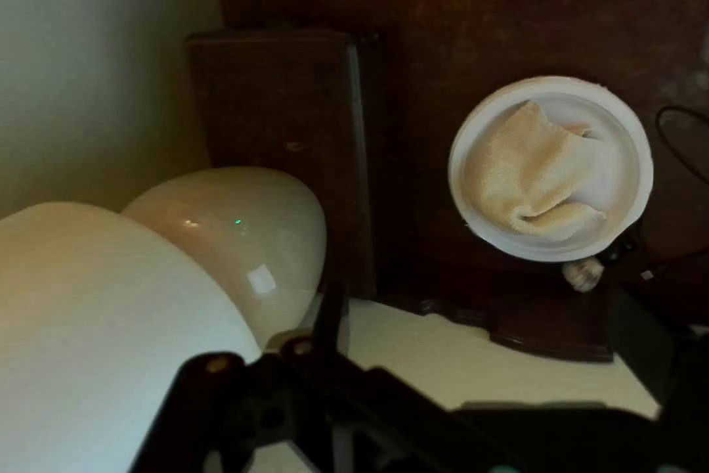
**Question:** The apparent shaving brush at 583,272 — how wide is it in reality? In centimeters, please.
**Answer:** 5.3 centimeters.

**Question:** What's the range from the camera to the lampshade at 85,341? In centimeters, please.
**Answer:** 29.1 centimeters.

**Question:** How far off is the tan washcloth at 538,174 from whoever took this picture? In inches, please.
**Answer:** 24.4 inches.

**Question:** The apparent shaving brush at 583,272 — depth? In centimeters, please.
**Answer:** 68.7 centimeters.

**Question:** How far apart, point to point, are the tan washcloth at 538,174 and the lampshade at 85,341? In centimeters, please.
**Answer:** 51.8 centimeters.

